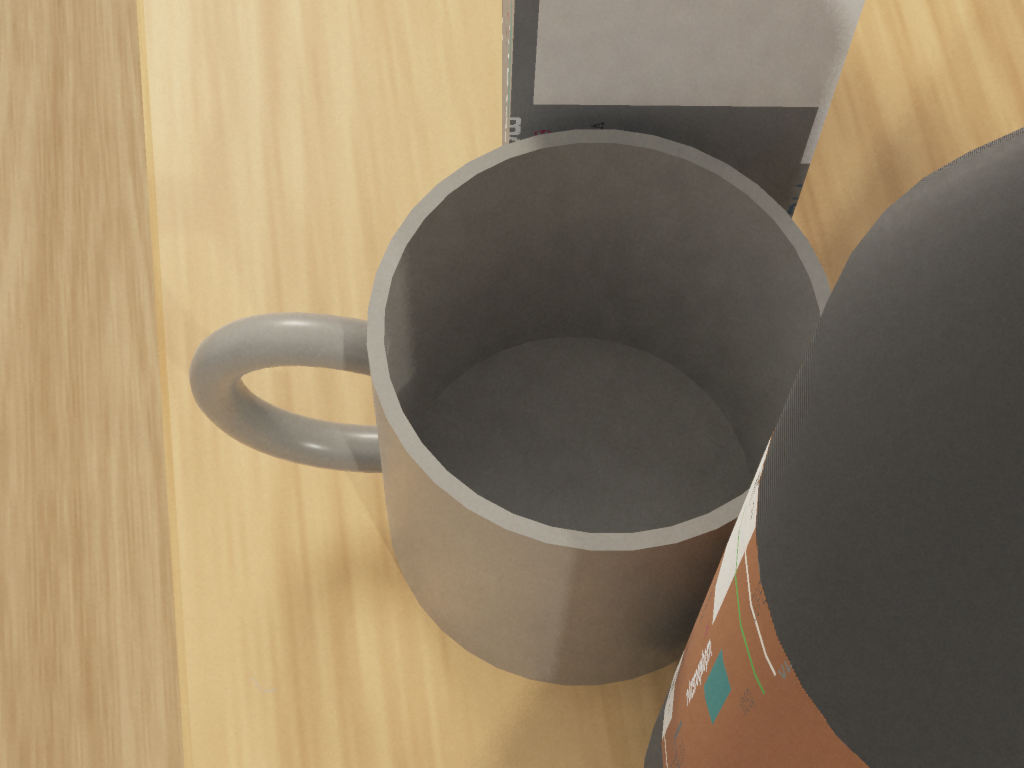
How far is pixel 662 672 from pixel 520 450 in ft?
0.187

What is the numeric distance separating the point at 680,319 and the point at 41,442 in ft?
2.510

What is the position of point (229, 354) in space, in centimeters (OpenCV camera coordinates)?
(-5.2, -0.5, 30.6)

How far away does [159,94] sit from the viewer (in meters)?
0.411

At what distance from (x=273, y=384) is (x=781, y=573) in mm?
205

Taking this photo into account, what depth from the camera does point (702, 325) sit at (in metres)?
0.354

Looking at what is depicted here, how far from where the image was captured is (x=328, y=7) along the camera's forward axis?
0.423 metres

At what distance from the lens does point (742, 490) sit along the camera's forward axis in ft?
1.197

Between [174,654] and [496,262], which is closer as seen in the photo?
[496,262]

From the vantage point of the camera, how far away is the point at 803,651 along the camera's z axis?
0.629ft

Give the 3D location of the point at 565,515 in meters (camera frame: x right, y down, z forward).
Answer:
(0.012, 0.028, 0.362)

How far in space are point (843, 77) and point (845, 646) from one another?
26.6 centimetres

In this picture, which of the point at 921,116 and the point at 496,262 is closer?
the point at 496,262

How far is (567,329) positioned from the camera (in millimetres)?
376

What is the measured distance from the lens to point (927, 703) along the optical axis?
16.8 centimetres

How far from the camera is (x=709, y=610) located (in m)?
0.248

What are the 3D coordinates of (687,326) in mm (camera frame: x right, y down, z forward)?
(38, -12, 359)

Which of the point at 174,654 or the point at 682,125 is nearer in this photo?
the point at 682,125

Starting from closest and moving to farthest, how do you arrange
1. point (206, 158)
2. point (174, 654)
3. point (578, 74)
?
point (578, 74) < point (206, 158) < point (174, 654)

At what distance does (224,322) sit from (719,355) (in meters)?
0.114

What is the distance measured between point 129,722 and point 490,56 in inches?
25.87

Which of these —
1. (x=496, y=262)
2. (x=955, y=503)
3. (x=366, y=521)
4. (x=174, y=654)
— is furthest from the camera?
(x=174, y=654)

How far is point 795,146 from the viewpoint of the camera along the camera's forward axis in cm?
32.5
